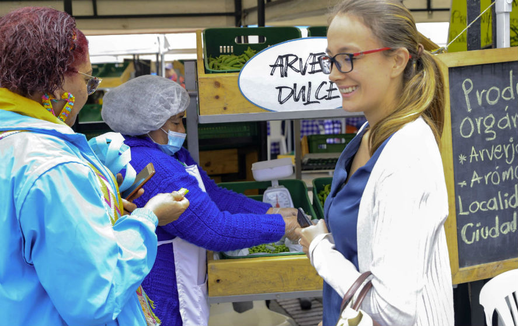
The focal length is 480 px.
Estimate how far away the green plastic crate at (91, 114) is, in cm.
532.8
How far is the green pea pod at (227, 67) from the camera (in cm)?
293.2
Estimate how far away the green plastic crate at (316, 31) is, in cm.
316.8
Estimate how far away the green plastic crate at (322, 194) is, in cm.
345.3
